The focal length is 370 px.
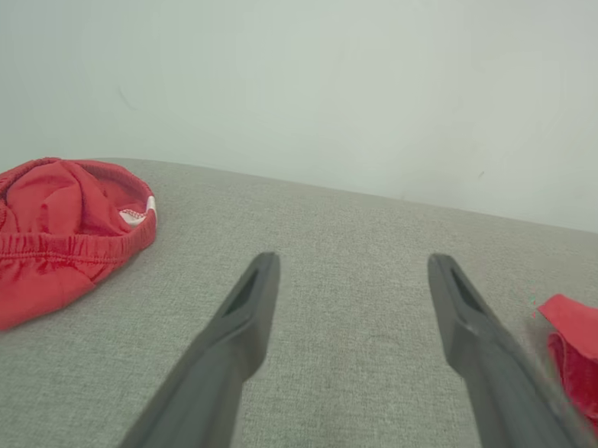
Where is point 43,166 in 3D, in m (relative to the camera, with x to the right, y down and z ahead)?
(-0.197, -0.044, 0.307)

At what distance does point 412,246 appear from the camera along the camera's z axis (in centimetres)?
32.4

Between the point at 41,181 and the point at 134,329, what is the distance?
157mm

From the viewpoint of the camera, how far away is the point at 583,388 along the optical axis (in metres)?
0.213

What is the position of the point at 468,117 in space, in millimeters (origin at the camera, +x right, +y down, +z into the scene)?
(261, -164, 555)

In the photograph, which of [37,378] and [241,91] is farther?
[241,91]

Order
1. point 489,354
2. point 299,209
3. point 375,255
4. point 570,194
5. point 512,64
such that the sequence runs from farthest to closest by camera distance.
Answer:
point 570,194
point 512,64
point 299,209
point 375,255
point 489,354

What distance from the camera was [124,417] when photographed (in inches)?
7.03

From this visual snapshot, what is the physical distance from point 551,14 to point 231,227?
524 millimetres

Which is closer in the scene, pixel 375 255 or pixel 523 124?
pixel 375 255

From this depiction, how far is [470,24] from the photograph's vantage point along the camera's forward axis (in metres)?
0.502

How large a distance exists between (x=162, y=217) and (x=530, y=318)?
1.023 feet

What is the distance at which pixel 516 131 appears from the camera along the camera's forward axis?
55.5 centimetres

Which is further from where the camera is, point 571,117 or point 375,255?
point 571,117

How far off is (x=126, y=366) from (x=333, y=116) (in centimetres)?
47.1

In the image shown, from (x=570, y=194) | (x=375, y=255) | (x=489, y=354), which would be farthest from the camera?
(x=570, y=194)

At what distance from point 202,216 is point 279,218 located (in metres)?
0.068

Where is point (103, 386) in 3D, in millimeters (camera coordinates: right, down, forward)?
(-100, 83, 192)

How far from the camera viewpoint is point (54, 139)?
639mm

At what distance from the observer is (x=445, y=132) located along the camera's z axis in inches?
22.39

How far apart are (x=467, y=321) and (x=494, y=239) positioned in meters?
0.328

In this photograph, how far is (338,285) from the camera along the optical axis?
0.267 metres

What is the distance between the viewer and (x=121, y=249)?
25.9 cm
